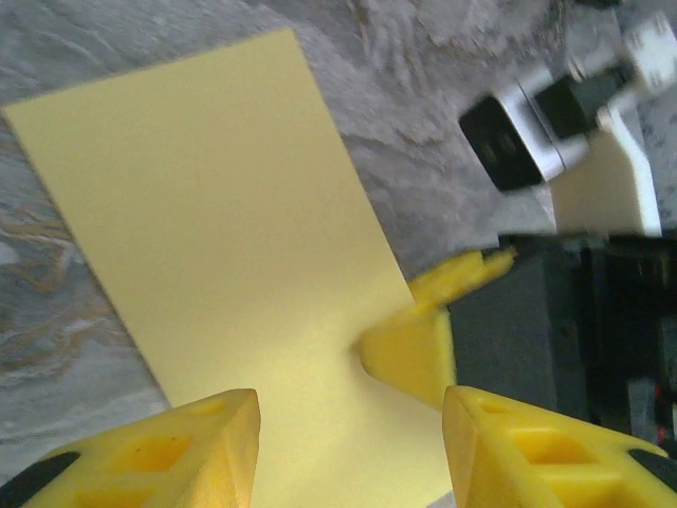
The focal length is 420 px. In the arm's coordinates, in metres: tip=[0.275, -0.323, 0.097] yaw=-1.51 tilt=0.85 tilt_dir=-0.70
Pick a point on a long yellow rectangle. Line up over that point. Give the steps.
Long yellow rectangle: at (222, 233)
Spot straight below the gripper: (223, 371)
Error right in the image: about -0.004 m
Error up in the image: about 0.050 m
Image right, in the arm's axes = (cos(yaw), sin(yaw)) = (cos(-1.51), sin(-1.51)) = (0.061, -0.998)
Image up, in the arm's axes = (-sin(yaw), cos(yaw)) = (0.998, 0.061)
Move = error right * image right + error up * image up = -0.004 * (0.061, -0.998) + 0.050 * (0.998, 0.061) = (0.050, 0.007) m
Target = tip + move = (0.275, -0.323) + (0.050, 0.007) = (0.325, -0.316) m
Distance to move = sqrt(0.050^2 + 0.007^2) = 0.050 m
Lined up before the move (within 0.02 m)? 0.050 >= 0.02, so no
